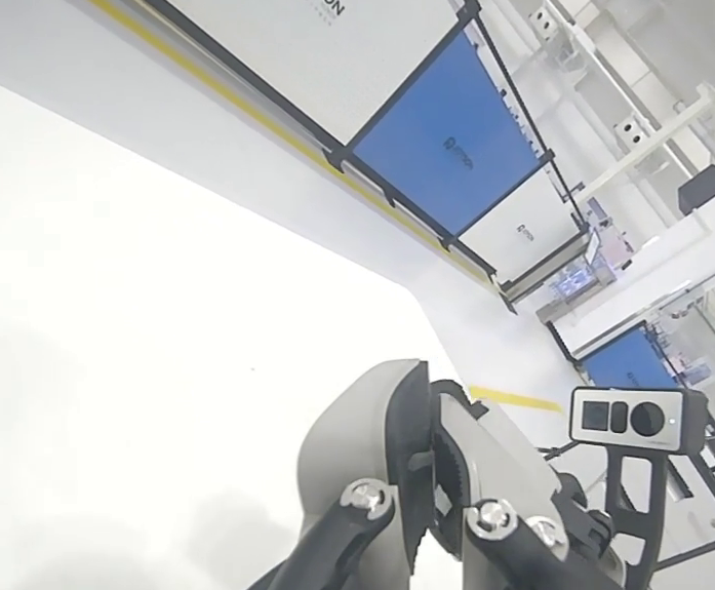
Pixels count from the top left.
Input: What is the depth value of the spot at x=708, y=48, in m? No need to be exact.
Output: around 3.94 m
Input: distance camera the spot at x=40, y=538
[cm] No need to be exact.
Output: around 22 cm
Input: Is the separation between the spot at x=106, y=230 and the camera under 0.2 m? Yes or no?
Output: no
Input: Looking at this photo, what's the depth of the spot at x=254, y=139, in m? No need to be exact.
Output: around 2.02 m
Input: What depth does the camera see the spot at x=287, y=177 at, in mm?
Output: around 2035 mm
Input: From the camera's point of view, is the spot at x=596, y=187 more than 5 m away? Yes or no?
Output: no
